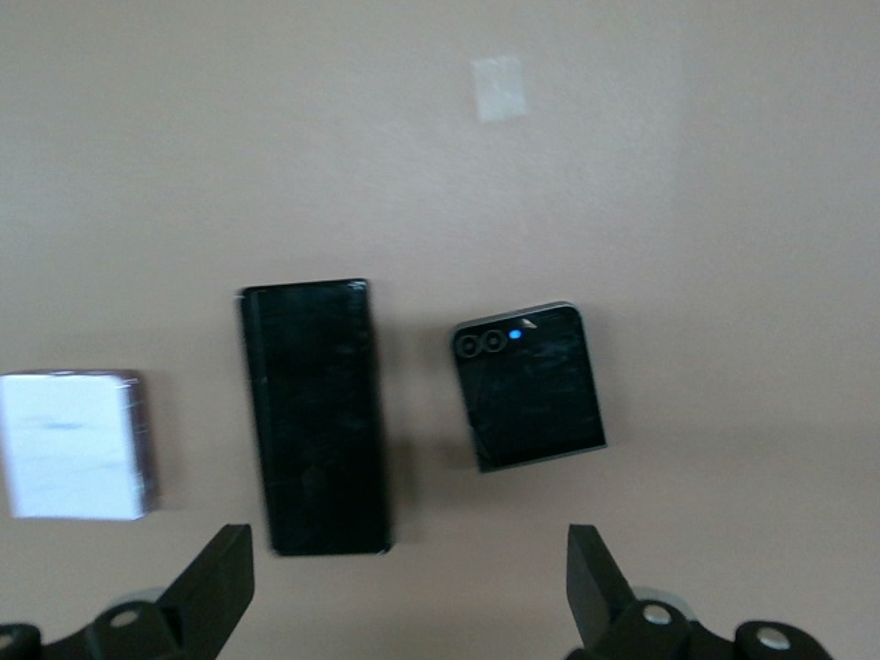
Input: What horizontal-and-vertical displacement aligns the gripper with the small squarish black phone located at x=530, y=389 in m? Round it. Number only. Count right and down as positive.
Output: [+0.06, -0.02]
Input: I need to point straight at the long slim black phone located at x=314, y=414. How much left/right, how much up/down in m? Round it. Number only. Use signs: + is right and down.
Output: [-0.06, -0.01]
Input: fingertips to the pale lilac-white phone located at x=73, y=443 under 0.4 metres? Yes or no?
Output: yes
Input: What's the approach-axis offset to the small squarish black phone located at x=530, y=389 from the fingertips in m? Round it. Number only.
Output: 0.12
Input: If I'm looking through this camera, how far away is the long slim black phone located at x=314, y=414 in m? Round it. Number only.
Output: 0.30
